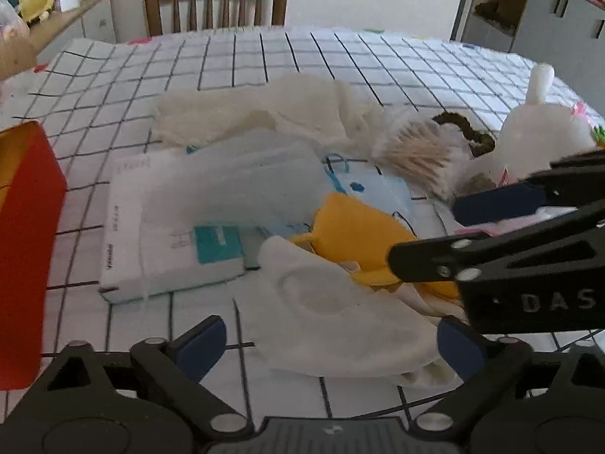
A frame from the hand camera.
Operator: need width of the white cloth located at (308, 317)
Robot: Approx. 2.0 inches
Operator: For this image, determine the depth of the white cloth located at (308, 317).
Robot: Approx. 6.7 inches
